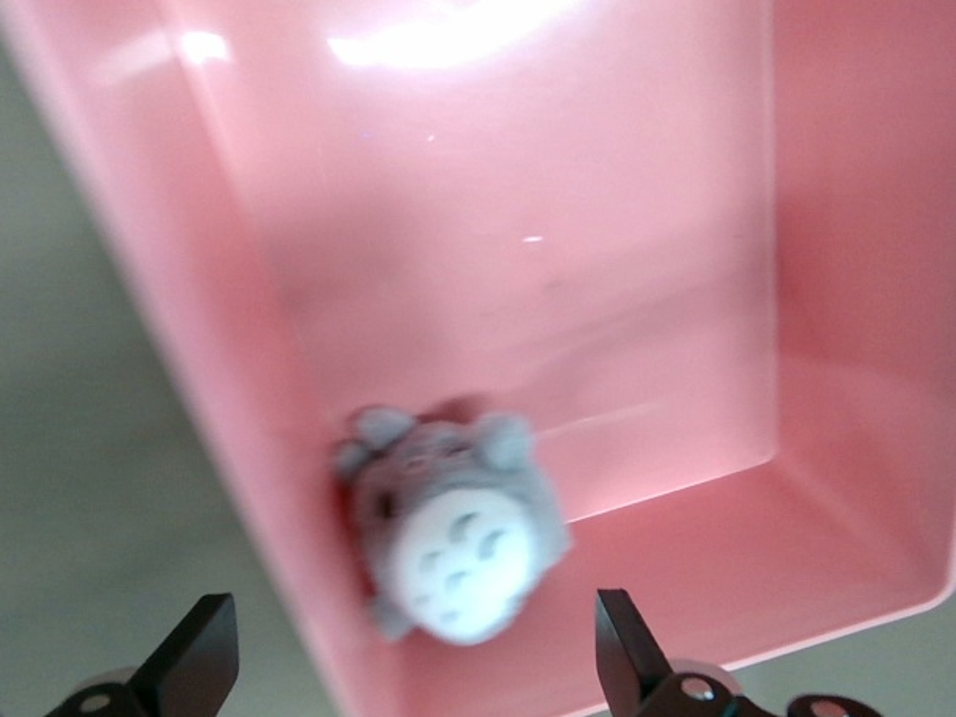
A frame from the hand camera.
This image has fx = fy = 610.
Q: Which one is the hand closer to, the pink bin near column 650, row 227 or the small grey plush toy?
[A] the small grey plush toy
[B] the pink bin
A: [A] the small grey plush toy
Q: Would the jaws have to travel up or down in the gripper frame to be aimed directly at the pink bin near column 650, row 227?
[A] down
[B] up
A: [B] up
